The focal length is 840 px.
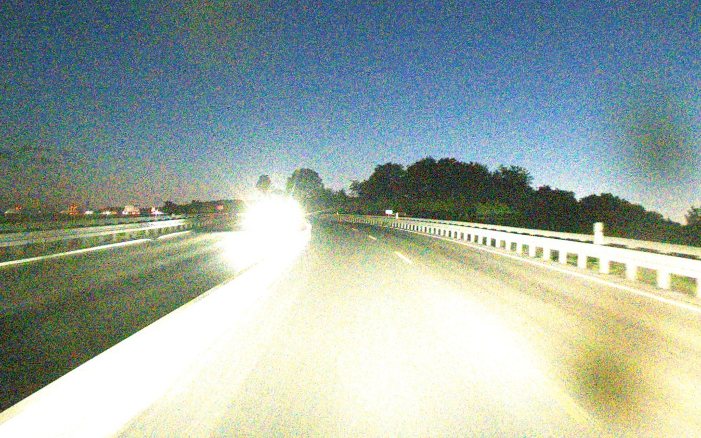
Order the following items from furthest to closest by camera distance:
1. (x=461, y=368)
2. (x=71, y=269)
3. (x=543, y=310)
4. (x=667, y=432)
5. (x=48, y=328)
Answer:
(x=71, y=269) > (x=543, y=310) > (x=48, y=328) > (x=461, y=368) > (x=667, y=432)

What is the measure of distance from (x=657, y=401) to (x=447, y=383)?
1.75 metres

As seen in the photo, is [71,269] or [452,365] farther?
[71,269]

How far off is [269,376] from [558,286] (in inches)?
403

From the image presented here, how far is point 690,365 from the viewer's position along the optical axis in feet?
27.1

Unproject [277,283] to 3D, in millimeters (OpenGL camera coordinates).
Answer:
(-1449, -1219, -16792)

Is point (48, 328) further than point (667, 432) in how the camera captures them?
Yes

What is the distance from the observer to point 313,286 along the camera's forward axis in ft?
53.4

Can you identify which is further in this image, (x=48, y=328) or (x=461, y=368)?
(x=48, y=328)

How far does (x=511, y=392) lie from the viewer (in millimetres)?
7051

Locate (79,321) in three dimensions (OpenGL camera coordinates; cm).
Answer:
(-351, -127, -1109)

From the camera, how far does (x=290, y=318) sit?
38.2ft

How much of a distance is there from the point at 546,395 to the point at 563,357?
73.7 inches

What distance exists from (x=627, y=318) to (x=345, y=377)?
5869 mm

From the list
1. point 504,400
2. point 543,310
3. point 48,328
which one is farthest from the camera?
point 543,310

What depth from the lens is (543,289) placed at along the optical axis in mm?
16041

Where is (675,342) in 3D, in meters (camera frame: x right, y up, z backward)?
(3.81, -1.38, -9.74)

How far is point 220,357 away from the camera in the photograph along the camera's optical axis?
850 cm

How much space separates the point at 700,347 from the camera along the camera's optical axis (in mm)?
9320

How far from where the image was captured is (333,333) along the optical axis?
10146 millimetres

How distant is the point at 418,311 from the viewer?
40.6 feet

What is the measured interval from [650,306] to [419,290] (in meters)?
4.24

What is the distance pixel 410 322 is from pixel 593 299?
453 cm
